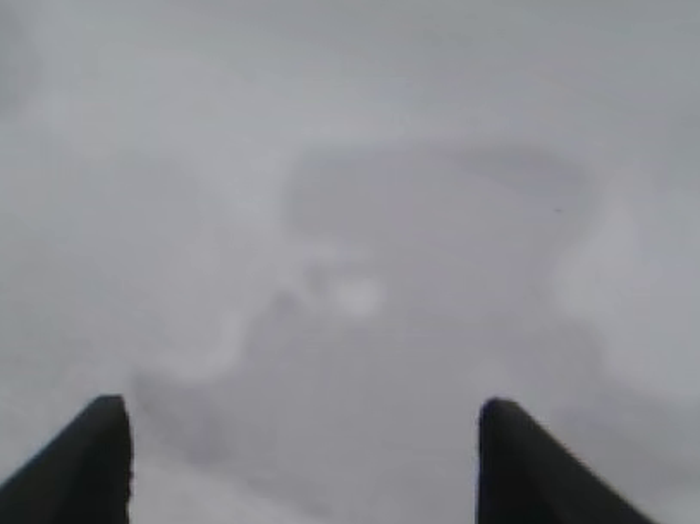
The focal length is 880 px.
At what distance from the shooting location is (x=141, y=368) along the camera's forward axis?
9.99 inches

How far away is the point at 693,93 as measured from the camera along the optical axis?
0.795 ft

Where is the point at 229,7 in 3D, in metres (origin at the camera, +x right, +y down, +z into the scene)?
(-0.035, -0.075, 0.255)

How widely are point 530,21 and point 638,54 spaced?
1.19 inches

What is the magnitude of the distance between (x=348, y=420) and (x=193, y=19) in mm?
125

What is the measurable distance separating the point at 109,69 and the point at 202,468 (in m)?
0.120

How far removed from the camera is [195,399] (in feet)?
0.827

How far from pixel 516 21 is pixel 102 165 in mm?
126

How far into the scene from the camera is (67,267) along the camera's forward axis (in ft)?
0.843

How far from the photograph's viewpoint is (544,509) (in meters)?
0.096

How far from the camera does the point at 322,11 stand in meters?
0.253

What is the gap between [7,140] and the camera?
26.0cm

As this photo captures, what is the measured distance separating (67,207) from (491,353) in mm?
129

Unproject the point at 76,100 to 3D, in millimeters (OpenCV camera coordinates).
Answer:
(-81, -48, 258)

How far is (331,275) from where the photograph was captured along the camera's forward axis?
25.0 cm

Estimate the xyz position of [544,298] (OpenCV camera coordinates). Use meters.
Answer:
(0.053, 0.010, 0.244)

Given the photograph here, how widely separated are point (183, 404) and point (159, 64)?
0.100 metres

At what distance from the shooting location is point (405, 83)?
9.83 inches
